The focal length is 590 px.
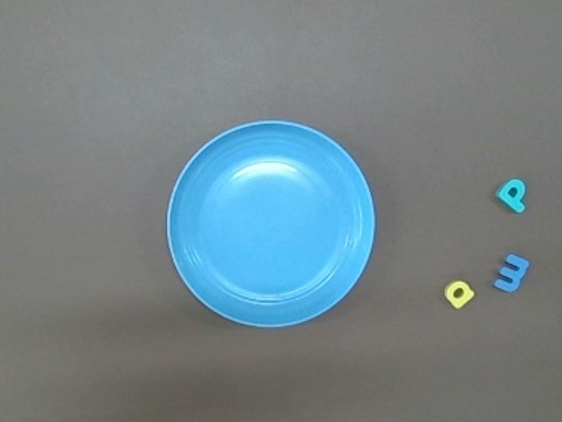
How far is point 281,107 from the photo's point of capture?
0.576m

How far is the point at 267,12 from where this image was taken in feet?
1.862

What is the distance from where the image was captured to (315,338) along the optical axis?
1.954ft

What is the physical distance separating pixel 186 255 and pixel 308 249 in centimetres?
12.0

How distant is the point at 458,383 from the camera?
2.017ft

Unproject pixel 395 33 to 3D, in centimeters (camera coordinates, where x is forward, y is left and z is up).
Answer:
(58.1, -10.8, 16.7)

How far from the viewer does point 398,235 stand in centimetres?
59.6

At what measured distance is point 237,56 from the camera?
1.864 feet

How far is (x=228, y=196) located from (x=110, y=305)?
0.530ft

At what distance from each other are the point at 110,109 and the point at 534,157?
1.374 ft

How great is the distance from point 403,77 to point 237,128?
0.560ft

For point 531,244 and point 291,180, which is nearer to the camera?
point 291,180

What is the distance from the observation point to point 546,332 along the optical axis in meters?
0.620

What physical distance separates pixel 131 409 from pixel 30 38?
0.378 m

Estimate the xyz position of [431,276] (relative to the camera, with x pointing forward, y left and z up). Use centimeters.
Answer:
(60.3, -15.2, -6.8)

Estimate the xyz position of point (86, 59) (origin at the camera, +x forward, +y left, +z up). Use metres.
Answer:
(0.554, 0.184, 0.143)

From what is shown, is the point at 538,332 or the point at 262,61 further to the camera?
the point at 538,332

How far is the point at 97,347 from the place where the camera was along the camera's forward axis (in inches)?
22.60

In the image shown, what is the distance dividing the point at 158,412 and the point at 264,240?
21.1 cm

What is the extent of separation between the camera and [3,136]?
551 mm
